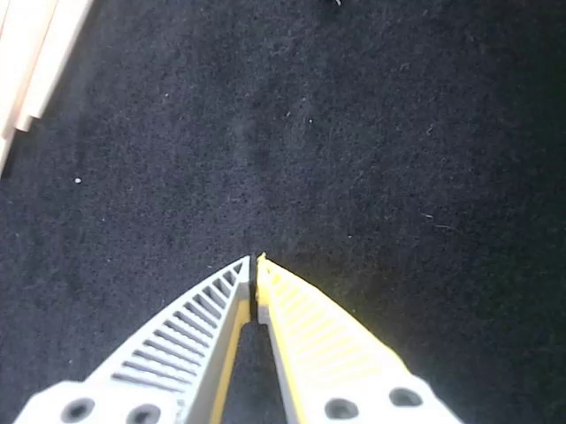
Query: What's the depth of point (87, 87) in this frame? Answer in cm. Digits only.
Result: 15
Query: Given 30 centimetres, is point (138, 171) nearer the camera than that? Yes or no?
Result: Yes.
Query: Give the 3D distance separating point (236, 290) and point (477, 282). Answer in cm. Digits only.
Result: 8
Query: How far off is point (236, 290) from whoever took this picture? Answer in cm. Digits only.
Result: 11
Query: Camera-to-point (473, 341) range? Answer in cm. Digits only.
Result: 13
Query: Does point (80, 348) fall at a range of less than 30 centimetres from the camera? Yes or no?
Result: Yes.
